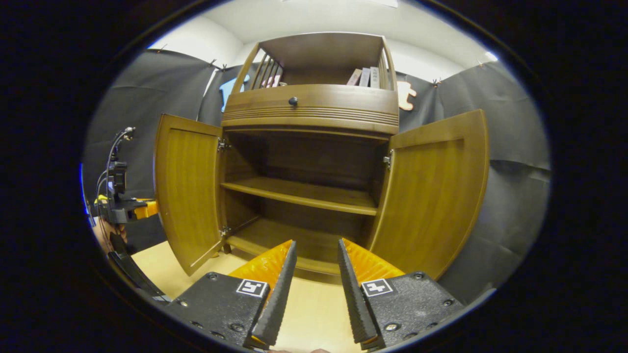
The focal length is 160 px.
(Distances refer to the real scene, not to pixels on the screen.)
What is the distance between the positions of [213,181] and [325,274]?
24.64 inches

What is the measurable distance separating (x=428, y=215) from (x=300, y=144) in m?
0.656

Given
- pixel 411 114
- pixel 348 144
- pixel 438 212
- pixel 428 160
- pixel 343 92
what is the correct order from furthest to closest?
pixel 411 114 → pixel 348 144 → pixel 343 92 → pixel 428 160 → pixel 438 212

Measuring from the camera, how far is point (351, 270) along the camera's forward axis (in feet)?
0.288

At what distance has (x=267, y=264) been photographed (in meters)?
0.097

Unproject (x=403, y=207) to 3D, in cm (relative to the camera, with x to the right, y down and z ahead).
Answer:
(17.5, 6.1, 27.3)

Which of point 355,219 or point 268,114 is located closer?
point 268,114

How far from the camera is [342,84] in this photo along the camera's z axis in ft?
2.264

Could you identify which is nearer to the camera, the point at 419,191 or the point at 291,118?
the point at 419,191

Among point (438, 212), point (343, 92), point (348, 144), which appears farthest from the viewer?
point (348, 144)

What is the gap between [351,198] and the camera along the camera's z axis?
533 millimetres

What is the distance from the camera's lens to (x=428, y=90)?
2.663 ft

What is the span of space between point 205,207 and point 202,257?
0.226m

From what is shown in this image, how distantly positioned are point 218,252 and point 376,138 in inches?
32.40

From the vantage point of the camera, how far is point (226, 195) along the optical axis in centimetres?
52.9

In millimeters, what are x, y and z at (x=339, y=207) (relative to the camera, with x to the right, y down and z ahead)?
(68, 86, 430)

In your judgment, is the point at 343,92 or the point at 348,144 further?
the point at 348,144

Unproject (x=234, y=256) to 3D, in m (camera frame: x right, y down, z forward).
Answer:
(-0.376, 0.406, 0.587)

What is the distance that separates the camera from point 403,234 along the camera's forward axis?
0.245 metres

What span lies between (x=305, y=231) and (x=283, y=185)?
12.76 inches

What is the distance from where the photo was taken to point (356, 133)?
37.0cm

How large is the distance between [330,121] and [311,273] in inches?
26.38

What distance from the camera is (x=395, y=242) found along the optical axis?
26.6 cm
